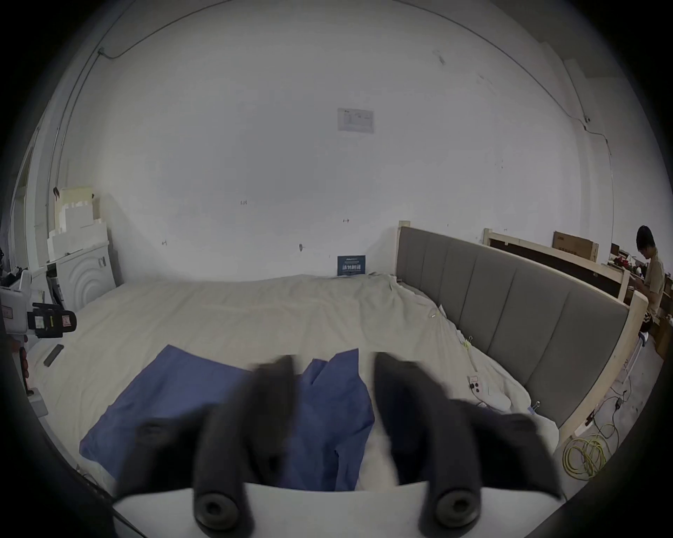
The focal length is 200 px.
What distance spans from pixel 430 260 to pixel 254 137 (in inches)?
46.10

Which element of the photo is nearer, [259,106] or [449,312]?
[449,312]

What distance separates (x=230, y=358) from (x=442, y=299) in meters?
0.761

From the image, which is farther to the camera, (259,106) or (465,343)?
(259,106)

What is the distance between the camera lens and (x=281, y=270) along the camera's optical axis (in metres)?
1.204

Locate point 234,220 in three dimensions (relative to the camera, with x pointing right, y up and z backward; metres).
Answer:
(-0.616, 0.294, -1.078)

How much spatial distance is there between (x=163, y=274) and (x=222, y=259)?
0.545 m

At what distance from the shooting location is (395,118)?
1.007 meters

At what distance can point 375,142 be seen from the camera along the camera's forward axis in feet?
3.439

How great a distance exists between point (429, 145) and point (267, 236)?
1227 millimetres

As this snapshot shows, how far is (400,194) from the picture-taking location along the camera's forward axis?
1164mm

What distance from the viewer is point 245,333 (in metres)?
0.607

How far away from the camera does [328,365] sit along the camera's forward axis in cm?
47.4

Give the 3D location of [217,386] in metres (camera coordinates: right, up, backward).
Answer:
(-0.297, -0.291, -0.384)

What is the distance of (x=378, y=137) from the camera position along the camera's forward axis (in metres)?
1.039

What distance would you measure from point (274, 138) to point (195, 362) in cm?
116.7

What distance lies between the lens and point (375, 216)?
118.8cm

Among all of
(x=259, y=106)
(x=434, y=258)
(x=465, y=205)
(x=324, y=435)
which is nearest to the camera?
(x=324, y=435)

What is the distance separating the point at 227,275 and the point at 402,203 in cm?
121.2

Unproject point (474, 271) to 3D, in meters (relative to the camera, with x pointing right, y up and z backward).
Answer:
(0.430, -0.007, -0.528)

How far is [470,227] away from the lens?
1.297 m

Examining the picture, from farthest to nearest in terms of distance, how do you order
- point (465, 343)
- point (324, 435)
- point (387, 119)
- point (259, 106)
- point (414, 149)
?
1. point (414, 149)
2. point (387, 119)
3. point (259, 106)
4. point (465, 343)
5. point (324, 435)

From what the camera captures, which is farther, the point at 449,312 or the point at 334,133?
the point at 334,133
